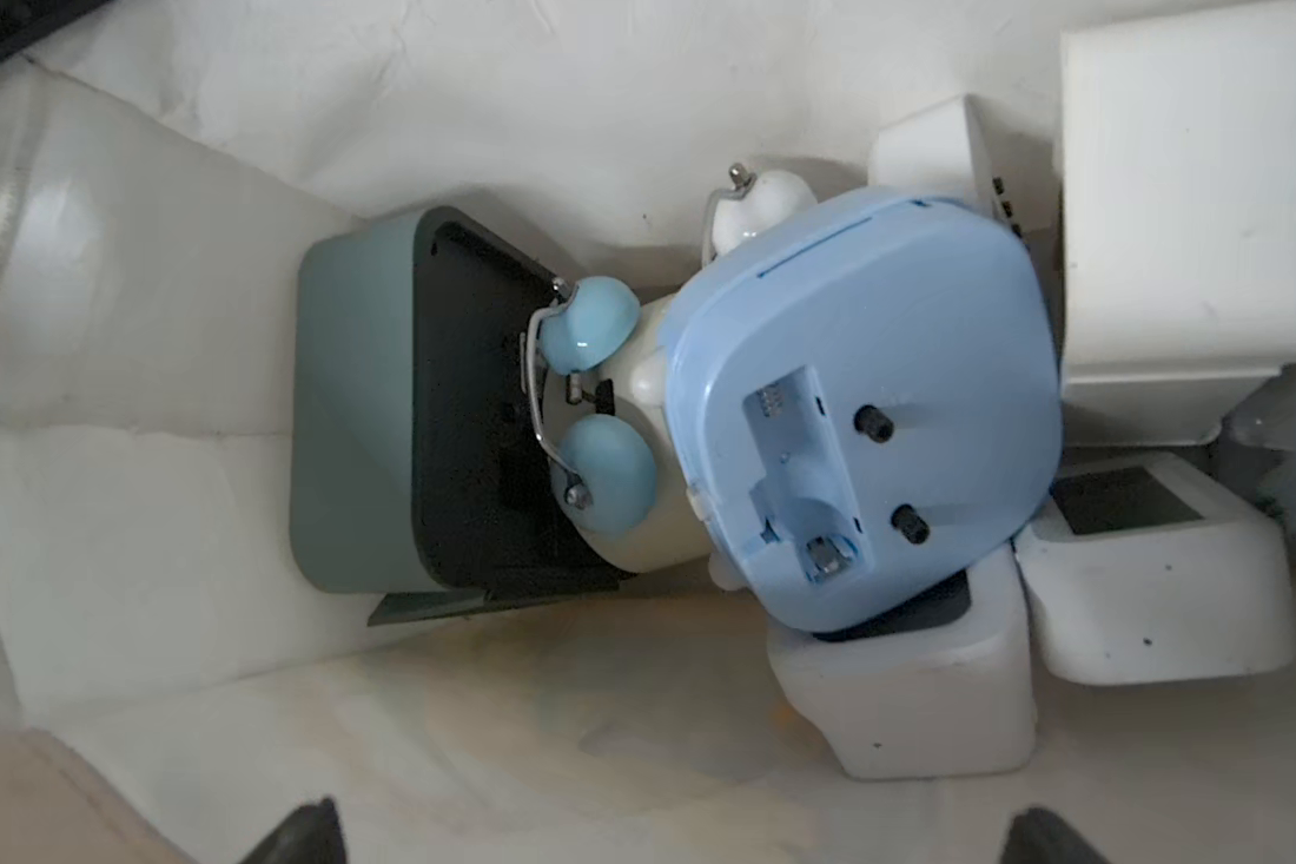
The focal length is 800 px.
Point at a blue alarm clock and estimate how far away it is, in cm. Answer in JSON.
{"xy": [870, 397], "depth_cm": 17.6}
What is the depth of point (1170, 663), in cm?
17.6
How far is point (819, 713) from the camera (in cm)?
19.5
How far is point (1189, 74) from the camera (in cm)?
13.8
